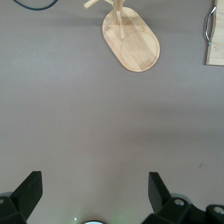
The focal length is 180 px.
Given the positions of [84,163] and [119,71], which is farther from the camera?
[84,163]

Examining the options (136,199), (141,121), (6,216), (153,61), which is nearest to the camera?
(6,216)

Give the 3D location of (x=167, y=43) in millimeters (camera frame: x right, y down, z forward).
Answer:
(183, -225, 599)

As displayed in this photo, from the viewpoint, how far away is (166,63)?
610 millimetres

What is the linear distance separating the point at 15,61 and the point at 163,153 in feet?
1.998

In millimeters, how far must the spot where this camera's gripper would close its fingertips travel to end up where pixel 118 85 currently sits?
482

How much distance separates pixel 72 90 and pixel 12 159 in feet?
1.129

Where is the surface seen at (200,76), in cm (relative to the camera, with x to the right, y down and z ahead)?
(30.0, -12.1, 61.8)

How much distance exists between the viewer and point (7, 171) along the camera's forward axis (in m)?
0.664

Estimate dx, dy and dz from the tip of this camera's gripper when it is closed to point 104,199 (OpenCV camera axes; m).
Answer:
(-0.014, 0.274, 0.525)

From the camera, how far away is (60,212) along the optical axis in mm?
695

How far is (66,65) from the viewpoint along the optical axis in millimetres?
605

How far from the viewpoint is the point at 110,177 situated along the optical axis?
0.673m

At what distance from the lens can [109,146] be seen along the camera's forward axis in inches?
25.72

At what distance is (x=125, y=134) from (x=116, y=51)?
285 millimetres

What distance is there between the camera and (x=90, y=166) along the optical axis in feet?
2.180

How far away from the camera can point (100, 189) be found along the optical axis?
0.681m

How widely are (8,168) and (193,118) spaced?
27.61 inches

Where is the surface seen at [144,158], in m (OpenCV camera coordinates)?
(0.118, 0.171, 0.662)

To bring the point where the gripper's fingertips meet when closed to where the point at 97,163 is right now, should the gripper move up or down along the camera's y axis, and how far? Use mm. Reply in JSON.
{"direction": "down", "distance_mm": 126}

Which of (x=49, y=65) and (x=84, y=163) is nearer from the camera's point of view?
(x=49, y=65)

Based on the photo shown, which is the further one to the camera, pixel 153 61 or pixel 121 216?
pixel 121 216

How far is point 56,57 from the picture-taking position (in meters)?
0.601

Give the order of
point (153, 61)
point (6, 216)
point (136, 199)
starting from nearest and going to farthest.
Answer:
point (6, 216) < point (153, 61) < point (136, 199)

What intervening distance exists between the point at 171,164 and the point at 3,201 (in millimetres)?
647

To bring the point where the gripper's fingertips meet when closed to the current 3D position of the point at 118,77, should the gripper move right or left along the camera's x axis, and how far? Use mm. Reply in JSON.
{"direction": "right", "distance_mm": 38}

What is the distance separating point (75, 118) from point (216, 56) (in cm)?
50.9
